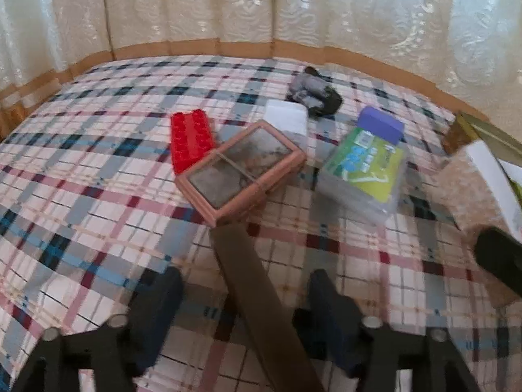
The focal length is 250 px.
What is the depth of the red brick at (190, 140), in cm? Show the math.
True span ≈ 3.2 cm
Edges: (169, 144), (214, 137)
Span in pixels = sqrt((214 - 169)^2 + (144 - 137)^2) = 46 px
Depth = focal length * true span / span in pixels = 250 * 3.2 / 46 = 17.4 cm
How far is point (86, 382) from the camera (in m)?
0.08
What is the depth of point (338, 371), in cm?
9.4
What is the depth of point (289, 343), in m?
0.08
